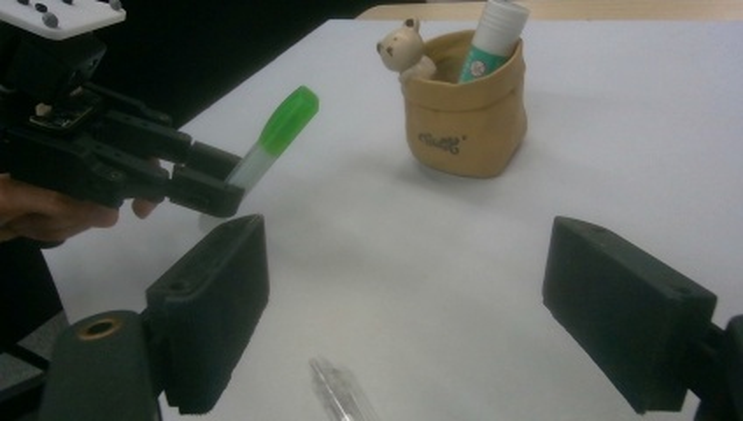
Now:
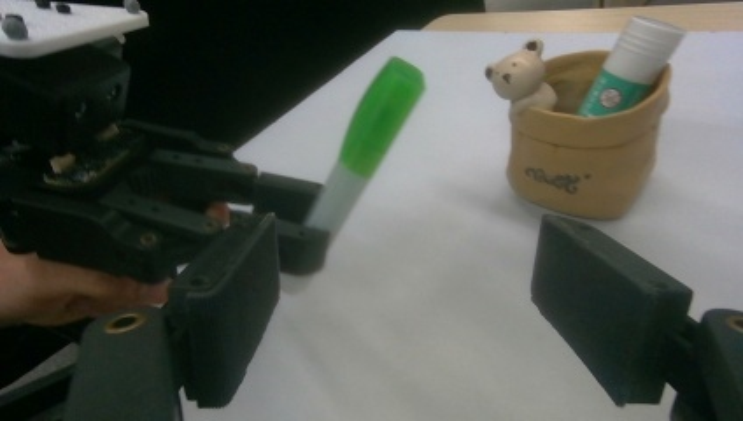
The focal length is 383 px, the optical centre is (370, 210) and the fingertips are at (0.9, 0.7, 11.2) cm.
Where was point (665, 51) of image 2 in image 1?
[515, 28]
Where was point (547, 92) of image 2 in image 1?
[427, 63]
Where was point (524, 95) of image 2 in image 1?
[408, 66]
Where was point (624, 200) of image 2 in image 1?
[498, 159]
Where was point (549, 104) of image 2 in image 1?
[428, 74]
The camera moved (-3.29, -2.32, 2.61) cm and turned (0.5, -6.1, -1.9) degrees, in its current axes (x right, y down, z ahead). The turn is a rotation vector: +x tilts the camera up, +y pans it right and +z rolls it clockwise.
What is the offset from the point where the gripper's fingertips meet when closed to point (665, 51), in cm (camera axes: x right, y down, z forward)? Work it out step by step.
Match in image 1: (515, 28)
Lens distortion: small
Corrected for the turn = (515, 28) rotated by (-0.5, 6.1, 1.9) degrees = (569, 29)
Parallax in x = 569 - 665 = -96 px
Pixels from centre = 569 - 370 = 199 px
Depth = (focal length * move right - pixels from centre * move ahead) / parallax = (383 * (-3.29) - 199 * 2.61) / (-96) = (-1260.07 - 519.39) / (-96) = -1779.46 / (-96) = 18.5 cm
Right of the camera ≈ 14.4 cm
Down from the camera ≈ -7.8 cm
Offset = (right, down, depth) - fingertips = (14.4, -7.8, 18.5) - (0.9, 0.7, 11.2) = (13.5, -8.5, 7.3) cm
Between the fingers? no
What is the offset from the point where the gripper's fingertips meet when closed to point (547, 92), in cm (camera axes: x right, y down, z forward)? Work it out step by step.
Match in image 1: (427, 63)
Lens distortion: small
Corrected for the turn = (427, 63) rotated by (-0.5, 6.1, 1.9) degrees = (474, 66)
Parallax in x = 474 - 547 = -73 px
Pixels from centre = 474 - 370 = 104 px
Depth = (focal length * move right - pixels from centre * move ahead) / parallax = (383 * (-3.29) - 104 * 2.61) / (-73) = (-1260.07 - 271.44) / (-73) = -1531.51 / (-73) = 21.0 cm
Right of the camera = (x - centre x) * depth / focal length = (547 - 370) * 21.0 / 383 = 9.7 cm
Down from the camera = (y - centre y) * depth / focal length = (92 - 210) * 21.0 / 383 = -6.5 cm
Offset = (right, down, depth) - fingertips = (9.7, -6.5, 21.0) - (0.9, 0.7, 11.2) = (8.8, -7.2, 9.8) cm
Between the fingers? no
